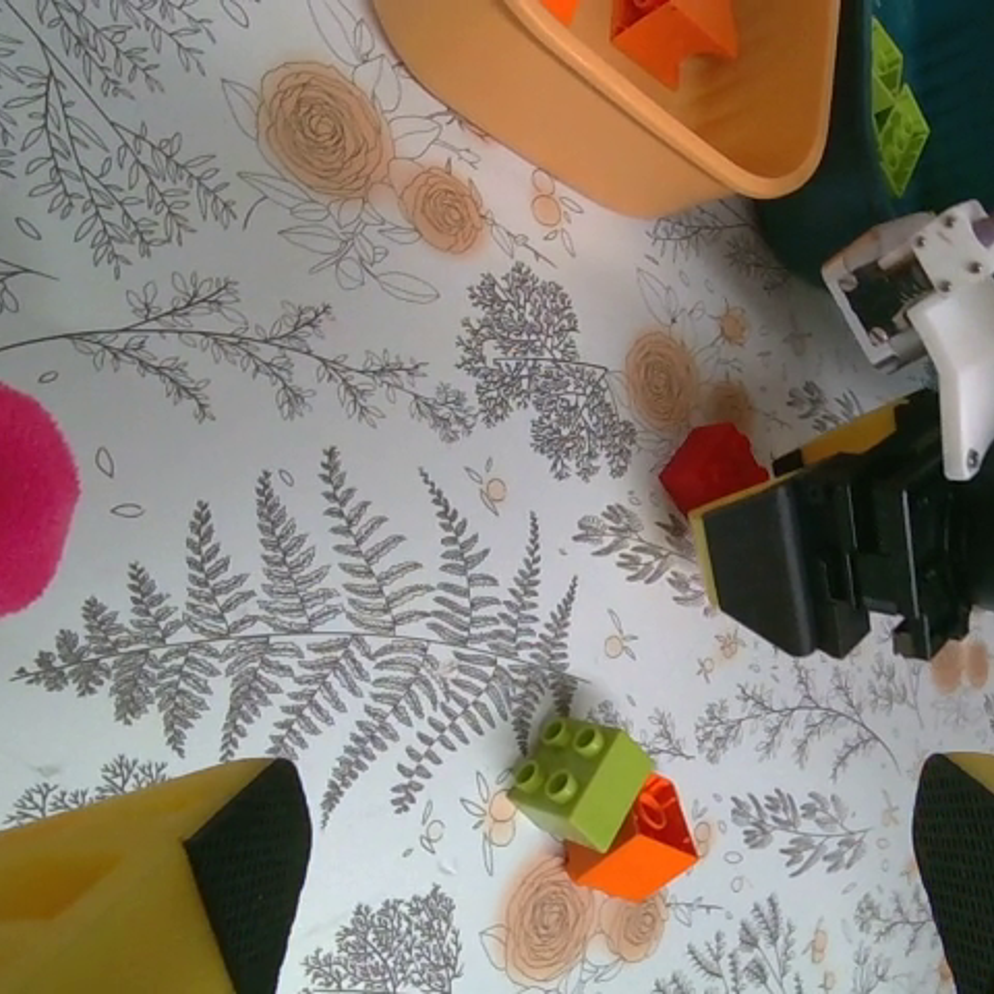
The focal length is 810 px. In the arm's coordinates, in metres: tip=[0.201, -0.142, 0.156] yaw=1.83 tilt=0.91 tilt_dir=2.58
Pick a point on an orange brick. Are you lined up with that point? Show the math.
Orange brick: at (655, 850)
Going straight down, the gripper lands at: (210, 692)
Offset right in the image ≈ 0.127 m
Offset up in the image ≈ -0.059 m
Image right, in the arm's axes = (cos(yaw), sin(yaw)) = (cos(1.83), sin(1.83)) = (-0.256, 0.967)
Image up, in the arm's axes = (-sin(yaw), cos(yaw)) = (-0.967, -0.256)
Move = offset right × image right + offset up × image up = 0.127 × (-0.256, 0.967) + (-0.059) × (-0.967, -0.256) = (0.025, 0.138) m
New position = tip + move = (0.201, -0.142) + (0.025, 0.138) = (0.226, -0.004) m
Length of the move = √(0.025² + 0.138²) = 0.140 m
Lined up (within 0.02 m)? 0.140 ≥ 0.02, so no
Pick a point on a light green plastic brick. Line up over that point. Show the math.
Light green plastic brick: at (903, 139)
Going straight down, the gripper lands at: (210, 692)
Offset right in the image ≈ 0.337 m
Offset up in the image ≈ 0.264 m
Image right, in the arm's axes = (cos(yaw), sin(yaw)) = (cos(1.83), sin(1.83)) = (-0.256, 0.967)
Image up, in the arm's axes = (-sin(yaw), cos(yaw)) = (-0.967, -0.256)
Move = offset right × image right + offset up × image up = 0.337 × (-0.256, 0.967) + 0.264 × (-0.967, -0.256) = (-0.342, 0.258) m
New position = tip + move = (0.201, -0.142) + (-0.342, 0.258) = (-0.141, 0.116) m
Length of the move = √((-0.342)² + 0.258²) = 0.428 m
Lined up before the move (within 0.02 m)? 0.428 ≥ 0.02, so no
